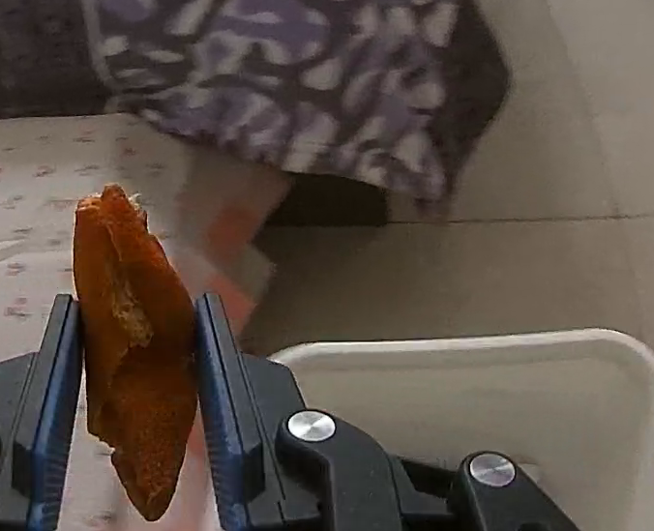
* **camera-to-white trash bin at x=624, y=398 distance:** 290 mm.
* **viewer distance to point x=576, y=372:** 297 mm.
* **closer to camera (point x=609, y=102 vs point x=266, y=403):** Point x=266, y=403.
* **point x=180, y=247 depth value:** 381 mm.
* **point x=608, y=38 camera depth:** 793 mm.
